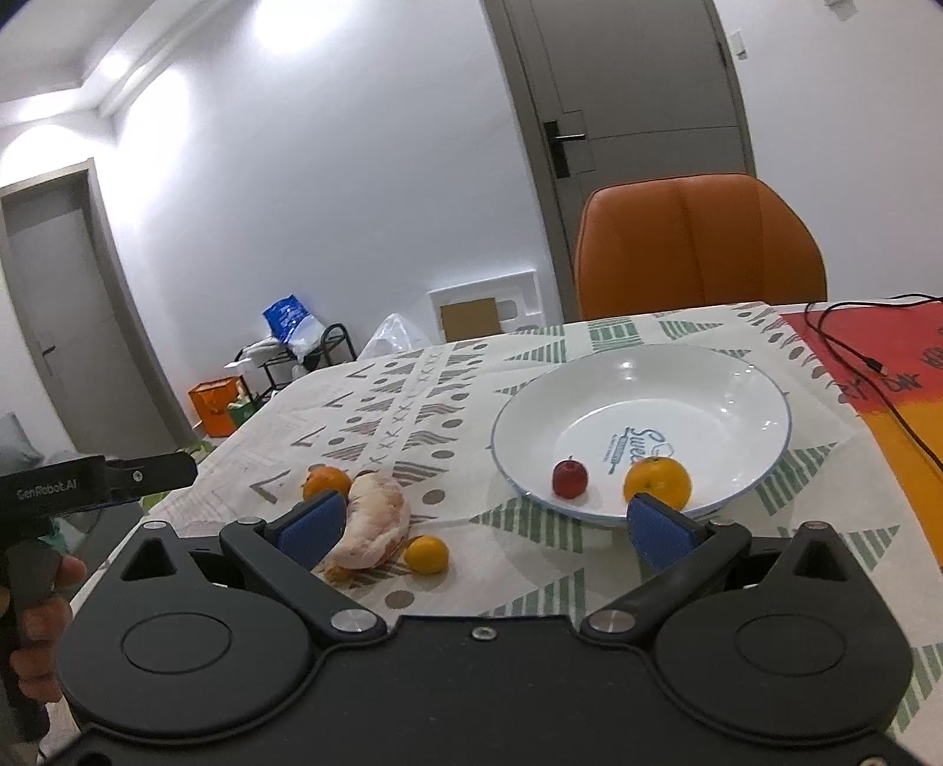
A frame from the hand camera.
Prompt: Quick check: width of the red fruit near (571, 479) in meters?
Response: 0.024 meters.

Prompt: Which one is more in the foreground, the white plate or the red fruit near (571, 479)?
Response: The red fruit.

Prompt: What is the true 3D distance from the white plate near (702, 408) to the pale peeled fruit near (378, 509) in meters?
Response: 0.251 meters.

